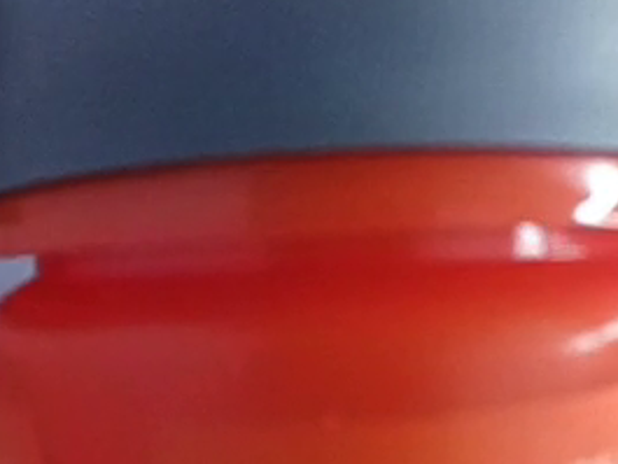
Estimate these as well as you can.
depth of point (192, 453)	4.6 cm
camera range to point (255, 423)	4.5 cm
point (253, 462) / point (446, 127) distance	2.2 cm
